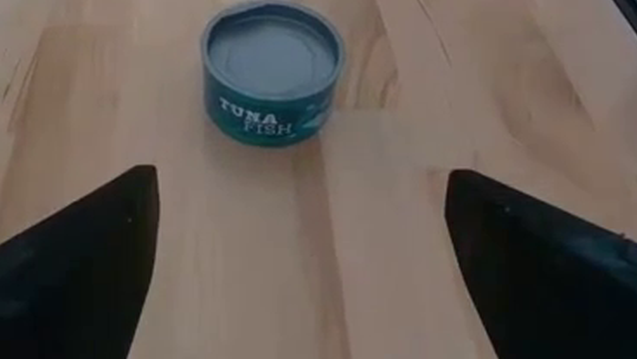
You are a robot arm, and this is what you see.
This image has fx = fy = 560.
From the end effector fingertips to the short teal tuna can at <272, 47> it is 15.8 cm.
